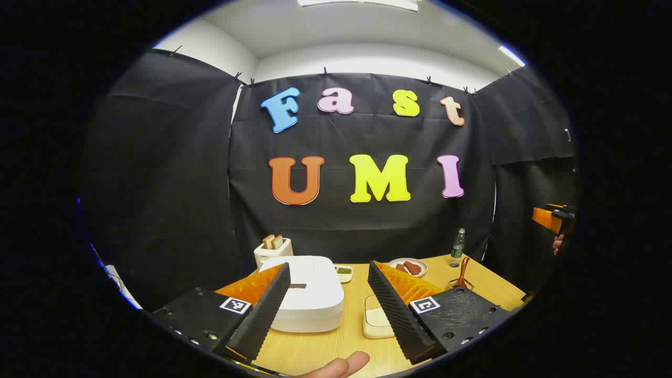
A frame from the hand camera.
Input: depth from camera for the surface at (327, 184)
Report lengths in metres. Round it.
Output: 0.90 m
Input: Along the viewing direction, how far away is the white rice cooker at (310, 300) in metres? Round it.
Output: 0.28 m
Input: In terms of depth, which comes first from the camera: the surface at (345, 73) or the small dish at (344, 271)?
Output: the small dish at (344, 271)
Input: Tell me how far into the scene the toaster at (273, 250) sits, measured from the camera. Report lengths in metres. Round it.
Output: 0.60 m
Input: Where along the depth axis is the surface at (250, 235), counting from the camera in metres? Round it.
Output: 0.87 m
Input: 2 m — is the surface at (325, 145) closer than that to the camera?
Output: yes
